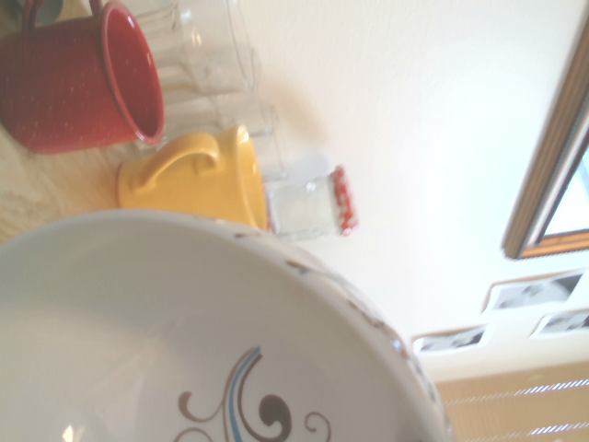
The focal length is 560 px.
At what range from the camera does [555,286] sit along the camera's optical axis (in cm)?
117.0

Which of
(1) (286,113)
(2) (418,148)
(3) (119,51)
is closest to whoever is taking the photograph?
(3) (119,51)

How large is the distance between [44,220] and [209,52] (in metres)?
0.18

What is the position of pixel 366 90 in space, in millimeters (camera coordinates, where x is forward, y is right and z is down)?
(635, 80, -143)

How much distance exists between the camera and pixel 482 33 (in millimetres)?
594

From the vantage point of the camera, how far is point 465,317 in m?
1.24

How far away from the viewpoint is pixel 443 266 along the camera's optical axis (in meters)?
1.02

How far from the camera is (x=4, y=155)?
33.4 cm

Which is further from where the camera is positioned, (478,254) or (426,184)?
(478,254)

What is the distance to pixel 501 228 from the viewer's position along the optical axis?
3.068 feet

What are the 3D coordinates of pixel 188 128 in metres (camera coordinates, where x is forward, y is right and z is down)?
(0.537, -0.104, -0.084)

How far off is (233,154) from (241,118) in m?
0.09

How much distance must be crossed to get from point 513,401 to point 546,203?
1182 millimetres

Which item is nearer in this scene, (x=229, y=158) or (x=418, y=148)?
(x=229, y=158)

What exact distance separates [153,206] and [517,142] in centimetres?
50.9

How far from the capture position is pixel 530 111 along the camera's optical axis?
70.5 centimetres

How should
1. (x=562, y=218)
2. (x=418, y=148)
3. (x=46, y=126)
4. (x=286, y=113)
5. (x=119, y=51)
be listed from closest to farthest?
(x=46, y=126), (x=119, y=51), (x=286, y=113), (x=418, y=148), (x=562, y=218)

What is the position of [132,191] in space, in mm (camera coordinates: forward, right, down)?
(479, -140, -21)

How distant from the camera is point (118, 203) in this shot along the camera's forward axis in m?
0.48

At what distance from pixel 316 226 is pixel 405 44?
9.02 inches

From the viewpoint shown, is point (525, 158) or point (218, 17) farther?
point (525, 158)

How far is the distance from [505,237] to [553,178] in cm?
17.4

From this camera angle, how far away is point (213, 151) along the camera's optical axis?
0.44 m
